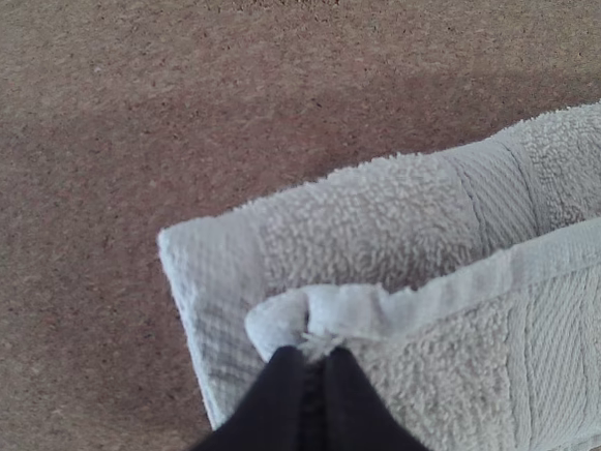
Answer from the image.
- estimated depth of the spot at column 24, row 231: 5.6in
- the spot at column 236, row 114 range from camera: 5.9in
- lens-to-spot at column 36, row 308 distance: 5.6in
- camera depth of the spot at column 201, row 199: 5.8in
